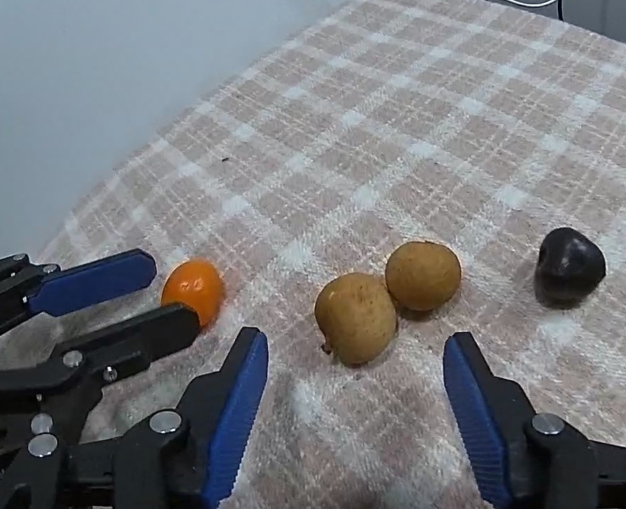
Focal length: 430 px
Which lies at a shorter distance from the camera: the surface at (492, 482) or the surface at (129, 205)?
surface at (492, 482)
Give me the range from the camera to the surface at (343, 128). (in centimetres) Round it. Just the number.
22
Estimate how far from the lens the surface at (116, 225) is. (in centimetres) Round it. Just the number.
23
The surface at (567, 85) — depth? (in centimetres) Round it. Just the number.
19
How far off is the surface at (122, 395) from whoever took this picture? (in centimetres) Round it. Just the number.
16
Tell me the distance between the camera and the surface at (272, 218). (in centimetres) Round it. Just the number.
19
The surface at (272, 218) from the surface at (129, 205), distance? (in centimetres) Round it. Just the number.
10
